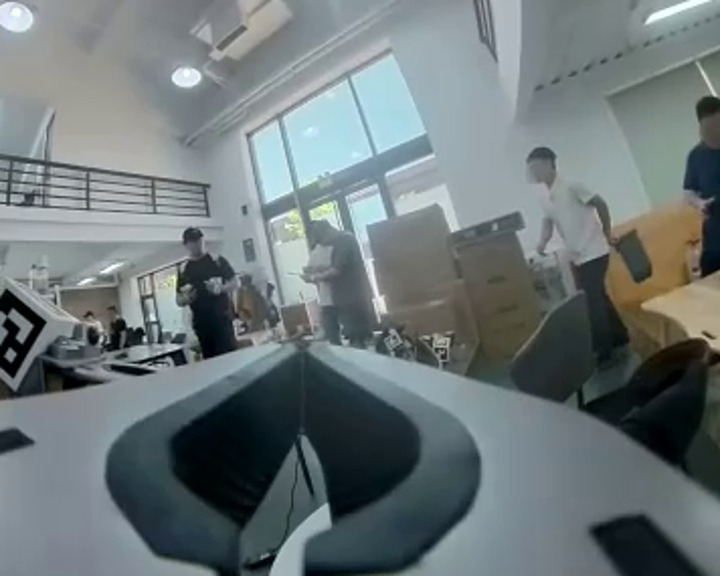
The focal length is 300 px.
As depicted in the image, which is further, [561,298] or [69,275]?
[69,275]

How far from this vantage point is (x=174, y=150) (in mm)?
5113

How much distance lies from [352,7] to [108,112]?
4.746 metres

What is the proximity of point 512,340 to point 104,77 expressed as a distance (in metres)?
7.290

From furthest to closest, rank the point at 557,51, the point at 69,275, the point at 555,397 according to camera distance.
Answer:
the point at 69,275
the point at 557,51
the point at 555,397

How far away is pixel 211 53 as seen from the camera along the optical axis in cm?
367.4

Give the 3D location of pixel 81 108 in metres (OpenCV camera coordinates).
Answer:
(-4.713, -2.768, 3.222)

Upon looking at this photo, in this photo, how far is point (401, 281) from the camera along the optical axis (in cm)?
303.5

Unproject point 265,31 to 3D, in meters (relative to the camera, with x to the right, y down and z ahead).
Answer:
(-1.442, -4.117, 3.617)

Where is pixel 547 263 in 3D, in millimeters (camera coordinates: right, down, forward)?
(2073, -175, 3243)

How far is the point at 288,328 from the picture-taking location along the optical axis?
5458 mm

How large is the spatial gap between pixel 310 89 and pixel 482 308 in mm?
4479

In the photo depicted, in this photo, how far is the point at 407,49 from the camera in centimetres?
367.2

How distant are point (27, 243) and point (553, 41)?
698.3cm

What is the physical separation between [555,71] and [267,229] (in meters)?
5.298

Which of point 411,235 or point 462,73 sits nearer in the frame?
point 411,235

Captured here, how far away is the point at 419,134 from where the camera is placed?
414.4 centimetres

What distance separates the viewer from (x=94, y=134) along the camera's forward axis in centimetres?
351.6

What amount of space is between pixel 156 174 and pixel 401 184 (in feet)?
15.012

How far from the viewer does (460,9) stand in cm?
317.0

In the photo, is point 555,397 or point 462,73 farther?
point 462,73

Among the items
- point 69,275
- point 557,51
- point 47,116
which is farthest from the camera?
point 69,275

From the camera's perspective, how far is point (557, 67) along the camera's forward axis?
8.574ft
